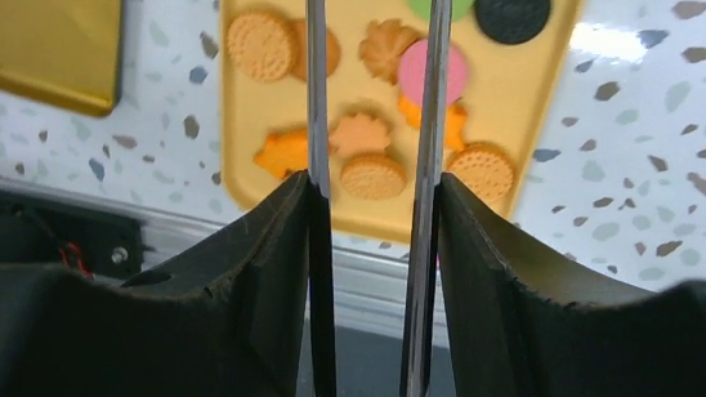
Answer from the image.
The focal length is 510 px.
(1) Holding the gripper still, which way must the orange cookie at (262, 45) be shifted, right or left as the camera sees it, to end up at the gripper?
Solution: right
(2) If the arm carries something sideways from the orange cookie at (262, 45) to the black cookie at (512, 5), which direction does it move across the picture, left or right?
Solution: right
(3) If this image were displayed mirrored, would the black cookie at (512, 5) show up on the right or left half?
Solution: left
